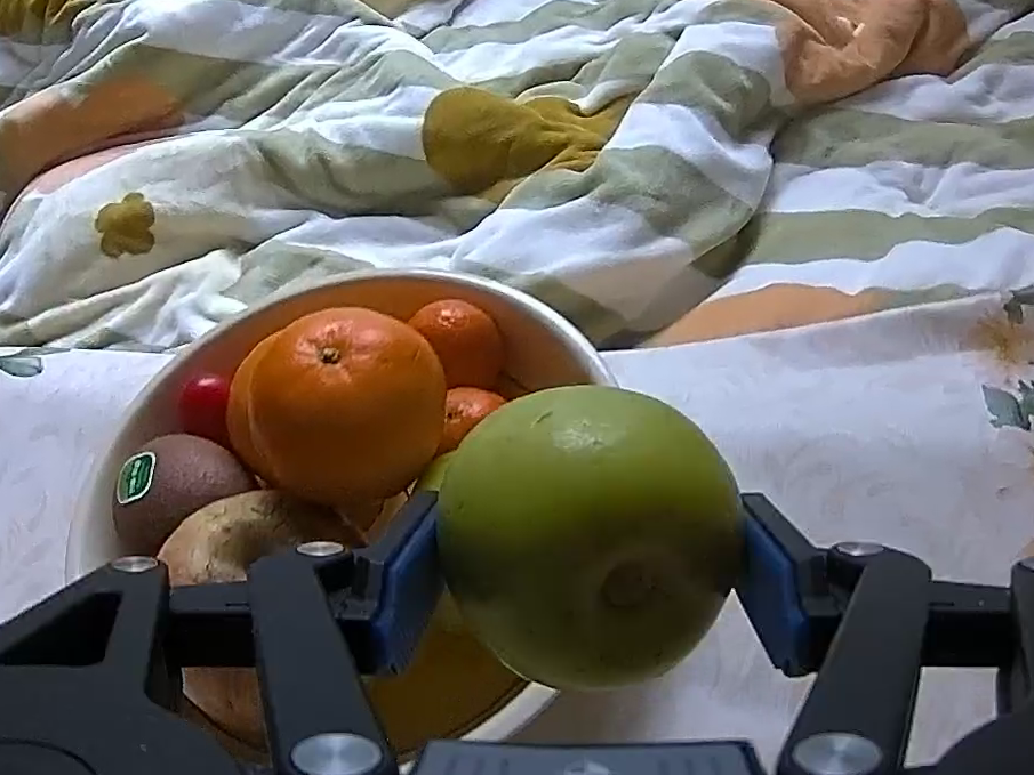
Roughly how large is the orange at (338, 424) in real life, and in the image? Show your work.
Actual size ≈ 5.4 cm
Edges: (338, 308), (338, 506)
Size in pixels = 506 - 308 = 198 px
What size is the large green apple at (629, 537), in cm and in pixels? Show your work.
Actual size ≈ 4.4 cm
Edges: (439, 537), (743, 537)
Size in pixels = 743 - 439 = 304 px
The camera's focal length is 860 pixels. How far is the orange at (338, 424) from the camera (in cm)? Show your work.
Distance from the camera = focal length × actual size / size in pixels = 860 × 5.4 / 198 = 23.5 cm
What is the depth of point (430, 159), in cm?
67.9
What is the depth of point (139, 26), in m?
0.797
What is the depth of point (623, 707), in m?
0.225
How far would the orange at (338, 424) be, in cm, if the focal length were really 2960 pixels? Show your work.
Distance from the camera = focal length × actual size / size in pixels = 2960 × 5.4 / 198 = 80.7 cm
